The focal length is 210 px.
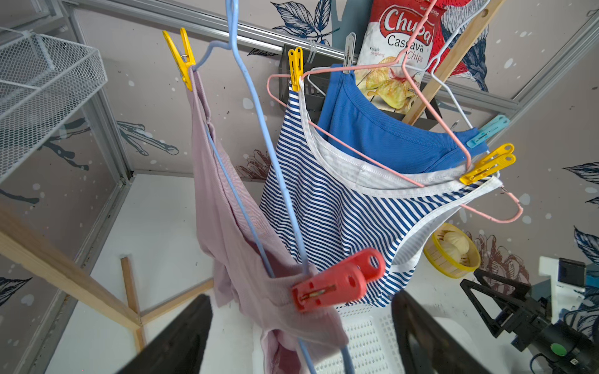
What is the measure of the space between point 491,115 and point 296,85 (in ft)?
2.673

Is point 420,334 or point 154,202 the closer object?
point 420,334

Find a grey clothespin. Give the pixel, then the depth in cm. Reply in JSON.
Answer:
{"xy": [348, 48], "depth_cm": 35.3}

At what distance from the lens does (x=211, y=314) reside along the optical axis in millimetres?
98

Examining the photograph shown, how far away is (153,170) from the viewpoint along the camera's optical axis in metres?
0.674

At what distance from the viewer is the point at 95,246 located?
0.486 metres

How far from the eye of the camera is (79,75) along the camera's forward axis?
1.197ft

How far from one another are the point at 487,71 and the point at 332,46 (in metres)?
0.488

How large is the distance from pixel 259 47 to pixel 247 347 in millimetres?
577

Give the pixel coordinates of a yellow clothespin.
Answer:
(179,59)

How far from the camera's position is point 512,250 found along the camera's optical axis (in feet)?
2.297

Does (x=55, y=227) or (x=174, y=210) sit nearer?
(x=55, y=227)

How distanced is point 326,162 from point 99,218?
0.618 meters

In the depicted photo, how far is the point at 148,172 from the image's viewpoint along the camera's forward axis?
0.666 metres

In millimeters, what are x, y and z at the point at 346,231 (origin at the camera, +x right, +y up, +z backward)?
(91, -86, -398)

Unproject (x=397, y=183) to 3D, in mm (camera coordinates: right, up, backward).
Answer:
(155, 0, -327)

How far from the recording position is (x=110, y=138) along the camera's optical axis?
545 millimetres

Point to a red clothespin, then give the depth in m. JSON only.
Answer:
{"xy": [337, 281], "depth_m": 0.090}

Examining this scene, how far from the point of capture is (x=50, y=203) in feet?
1.361

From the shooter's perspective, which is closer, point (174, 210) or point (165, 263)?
point (165, 263)
